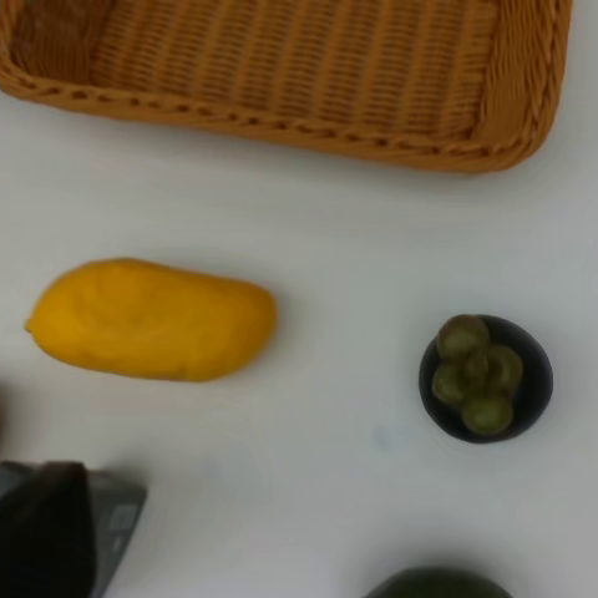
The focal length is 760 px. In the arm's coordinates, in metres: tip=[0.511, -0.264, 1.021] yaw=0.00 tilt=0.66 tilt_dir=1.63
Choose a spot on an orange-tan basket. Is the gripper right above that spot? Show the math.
Orange-tan basket: at (424, 84)
Going straight down, the gripper lands at: (342, 498)
Offset right in the picture ~ 0.050 m
Offset up in the picture ~ 0.242 m
Picture right, in the arm's axes = (cos(yaw), sin(yaw)) = (cos(0.00), sin(0.00)) = (1.000, 0.000)
Picture up, in the arm's axes = (-sin(yaw), cos(yaw)) = (0.000, 1.000)
Move = offset right * picture right + offset up * picture up = 0.050 * (1.000, 0.000) + 0.242 * (0.000, 1.000) = (0.050, 0.242) m
New position = tip + move = (0.511, -0.264) + (0.050, 0.242) = (0.561, -0.022) m
Length of the move = sqrt(0.050**2 + 0.242**2) = 0.247 m
Lined up (within 0.02 m)? 0.247 >= 0.02, so no
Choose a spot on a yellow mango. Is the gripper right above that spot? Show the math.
Yellow mango: at (125, 317)
Going straight down, the gripper lands at: (342, 498)
Offset right in the picture ~ -0.107 m
Offset up in the picture ~ 0.087 m
Picture right, in the arm's axes = (cos(yaw), sin(yaw)) = (cos(0.00), sin(0.00)) = (1.000, 0.000)
Picture up, in the arm's axes = (-sin(yaw), cos(yaw)) = (0.000, 1.000)
Move = offset right * picture right + offset up * picture up = -0.107 * (1.000, 0.000) + 0.087 * (0.000, 1.000) = (-0.107, 0.087) m
New position = tip + move = (0.511, -0.264) + (-0.107, 0.087) = (0.404, -0.177) m
Length of the move = sqrt((-0.107)**2 + 0.087**2) = 0.138 m
Lined up (within 0.02 m)? 0.138 >= 0.02, so no
